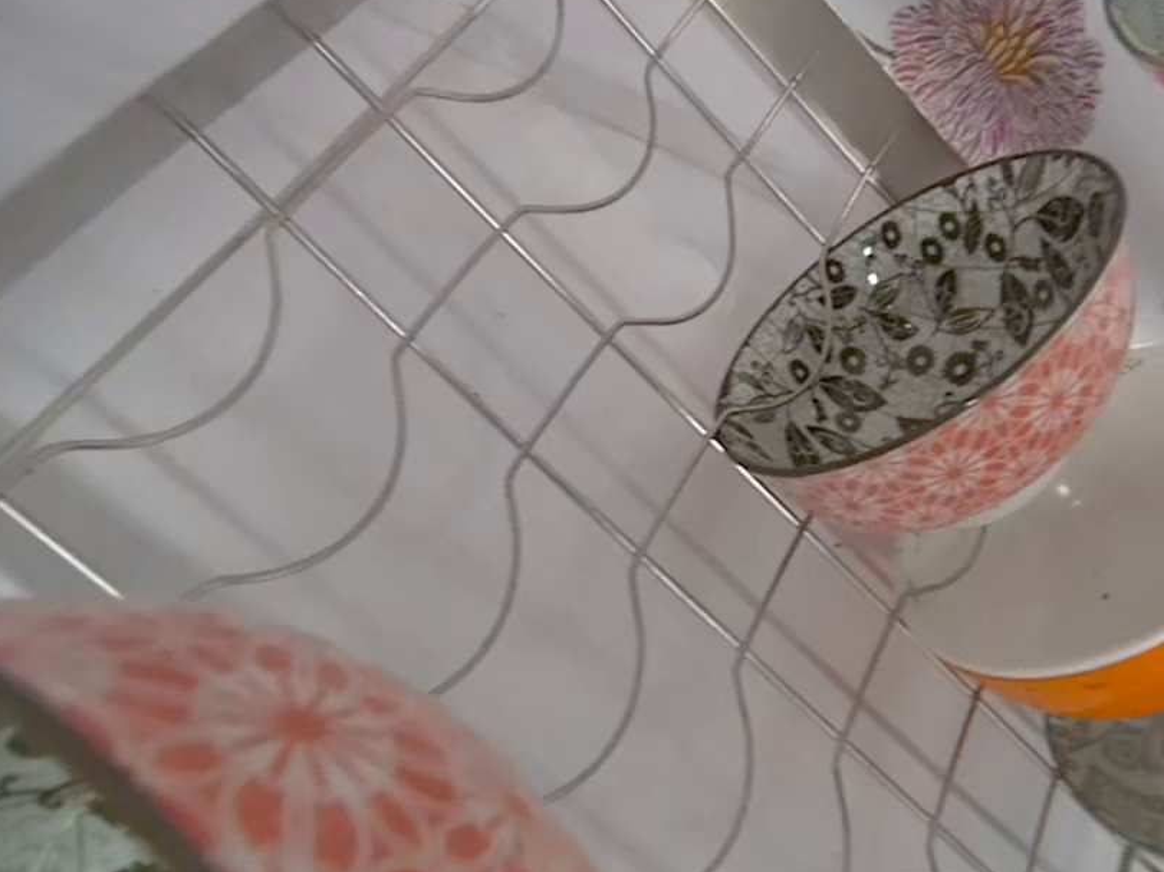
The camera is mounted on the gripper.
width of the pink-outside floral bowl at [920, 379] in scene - 116 millimetres.
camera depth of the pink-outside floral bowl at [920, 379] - 301 millimetres.
